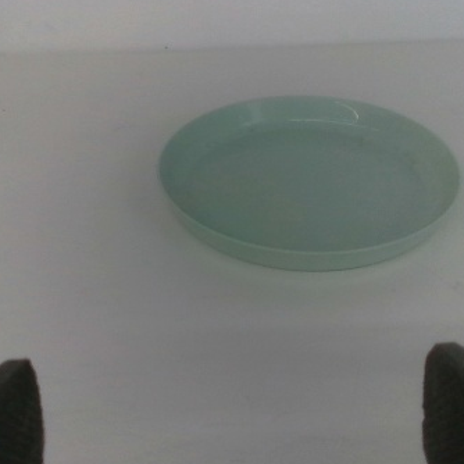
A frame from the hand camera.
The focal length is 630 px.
The lateral offset of the mint green bowl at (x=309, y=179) from the gripper fingertips is 5.7 cm to the right.
Only counting the approach direction, the mint green bowl is forward of the fingertip plane by 30.0 cm.
